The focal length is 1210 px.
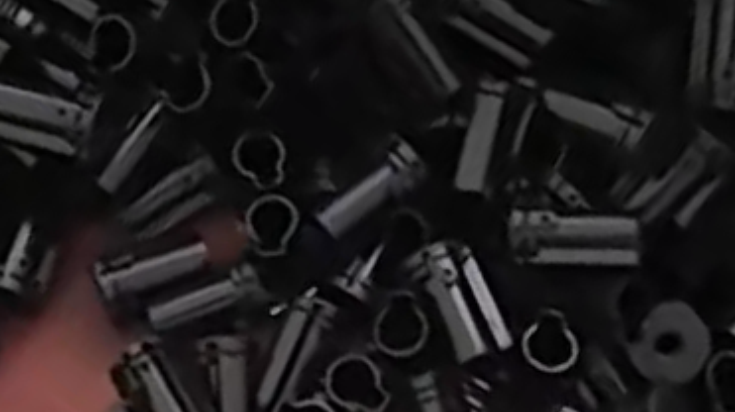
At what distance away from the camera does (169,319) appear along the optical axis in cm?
35.7

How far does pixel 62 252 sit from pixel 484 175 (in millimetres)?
133

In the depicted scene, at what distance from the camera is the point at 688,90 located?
0.350m

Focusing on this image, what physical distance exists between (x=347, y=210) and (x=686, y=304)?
0.099 meters

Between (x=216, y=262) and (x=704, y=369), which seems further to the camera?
(x=216, y=262)

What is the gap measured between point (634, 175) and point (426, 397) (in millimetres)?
88

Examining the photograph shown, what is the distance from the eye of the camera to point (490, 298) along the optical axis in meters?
0.344

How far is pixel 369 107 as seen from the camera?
36.9 cm

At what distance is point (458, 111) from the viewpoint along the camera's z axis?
1.174 ft

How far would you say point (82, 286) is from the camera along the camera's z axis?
0.370 metres

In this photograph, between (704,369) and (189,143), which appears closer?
(704,369)

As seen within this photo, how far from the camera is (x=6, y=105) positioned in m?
0.348

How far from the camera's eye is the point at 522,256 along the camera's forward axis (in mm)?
343

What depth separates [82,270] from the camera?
37.3 centimetres

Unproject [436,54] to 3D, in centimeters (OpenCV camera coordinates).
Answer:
(2.0, -4.3, 35.2)

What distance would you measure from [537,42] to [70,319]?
0.535 ft

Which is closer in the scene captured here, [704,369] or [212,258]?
[704,369]

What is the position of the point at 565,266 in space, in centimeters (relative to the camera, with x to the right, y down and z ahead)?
(5.6, 1.7, 34.3)

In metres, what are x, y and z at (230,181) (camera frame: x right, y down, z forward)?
(-0.043, -0.008, 0.376)

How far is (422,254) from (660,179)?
7.1 centimetres

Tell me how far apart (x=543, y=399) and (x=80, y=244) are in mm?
149
